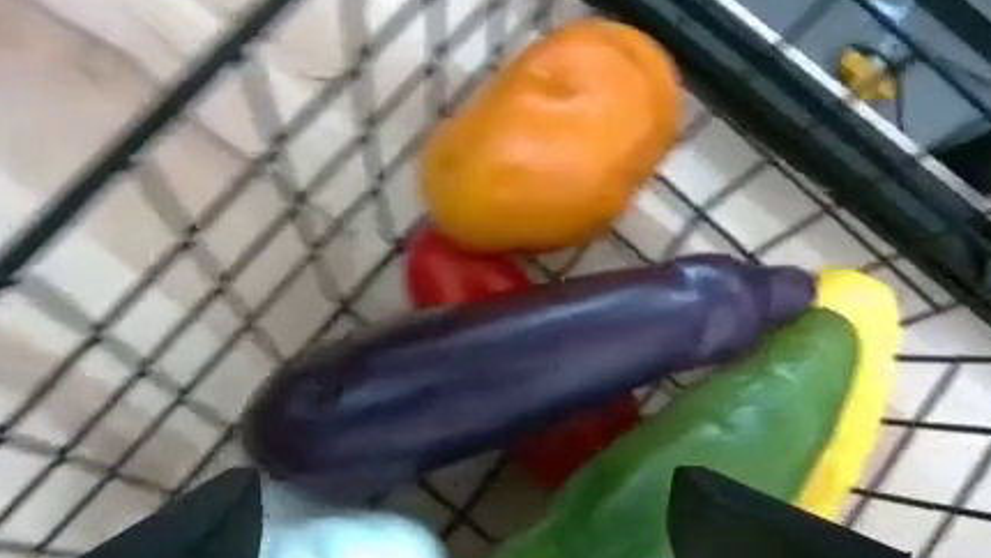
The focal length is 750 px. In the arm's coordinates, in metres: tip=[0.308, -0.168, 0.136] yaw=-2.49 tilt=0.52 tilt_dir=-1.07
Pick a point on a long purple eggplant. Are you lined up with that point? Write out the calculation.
Long purple eggplant: at (533, 367)
Going straight down, the gripper lands at: (408, 501)
Gap right in the image ≈ 0.028 m
Gap up in the image ≈ 0.035 m
Image right, in the arm's axes = (cos(yaw), sin(yaw)) = (cos(-2.49), sin(-2.49)) = (-0.795, -0.606)
Image up, in the arm's axes = (-sin(yaw), cos(yaw)) = (0.606, -0.795)
Move = gap right * image right + gap up * image up = 0.028 * (-0.795, -0.606) + 0.035 * (0.606, -0.795) = (-0.001, -0.045) m
Target = tip + move = (0.308, -0.168) + (-0.001, -0.045) = (0.307, -0.213) m
Distance to move = sqrt((-0.001)^2 + (-0.045)^2) = 0.045 m
Lined up (within 0.02 m)? 0.045 >= 0.02, so no
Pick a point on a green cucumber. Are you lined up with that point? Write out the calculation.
Green cucumber: at (648, 545)
Going straight down, the gripper lands at: (408, 501)
Gap right in the image ≈ 0.055 m
Gap up in the image ≈ -0.010 m
Image right, in the arm's axes = (cos(yaw), sin(yaw)) = (cos(-2.49), sin(-2.49)) = (-0.795, -0.606)
Image up, in the arm's axes = (-sin(yaw), cos(yaw)) = (0.606, -0.795)
Move = gap right * image right + gap up * image up = 0.055 * (-0.795, -0.606) + (-0.010) * (0.606, -0.795) = (-0.050, -0.025) m
Target = tip + move = (0.308, -0.168) + (-0.050, -0.025) = (0.258, -0.193) m
Distance to move = sqrt((-0.050)^2 + (-0.025)^2) = 0.056 m
Lined up (within 0.02 m)? 0.056 >= 0.02, so no
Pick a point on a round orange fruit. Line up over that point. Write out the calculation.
Round orange fruit: at (556, 139)
Going straight down, the gripper lands at: (408, 501)
Gap right in the image ≈ 0.036 m
Gap up in the image ≈ 0.098 m
Image right, in the arm's axes = (cos(yaw), sin(yaw)) = (cos(-2.49), sin(-2.49)) = (-0.795, -0.606)
Image up, in the arm's axes = (-sin(yaw), cos(yaw)) = (0.606, -0.795)
Move = gap right * image right + gap up * image up = 0.036 * (-0.795, -0.606) + 0.098 * (0.606, -0.795) = (0.031, -0.100) m
Target = tip + move = (0.308, -0.168) + (0.031, -0.100) = (0.339, -0.268) m
Distance to move = sqrt(0.031^2 + (-0.100)^2) = 0.105 m
Lined up before moving (within 0.02 m)? 0.105 >= 0.02, so no
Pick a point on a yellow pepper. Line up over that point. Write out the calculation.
Yellow pepper: at (867, 317)
Going straight down, the gripper lands at: (408, 501)
Gap right in the image ≈ 0.141 m
Gap up in the image ≈ 0.056 m
Image right, in the arm's axes = (cos(yaw), sin(yaw)) = (cos(-2.49), sin(-2.49)) = (-0.795, -0.606)
Image up, in the arm's axes = (-sin(yaw), cos(yaw)) = (0.606, -0.795)
Move = gap right * image right + gap up * image up = 0.141 * (-0.795, -0.606) + 0.056 * (0.606, -0.795) = (-0.078, -0.130) m
Target = tip + move = (0.308, -0.168) + (-0.078, -0.130) = (0.230, -0.298) m
Distance to move = sqrt((-0.078)^2 + (-0.130)^2) = 0.152 m
Lined up before moving (within 0.02 m)? 0.152 >= 0.02, so no
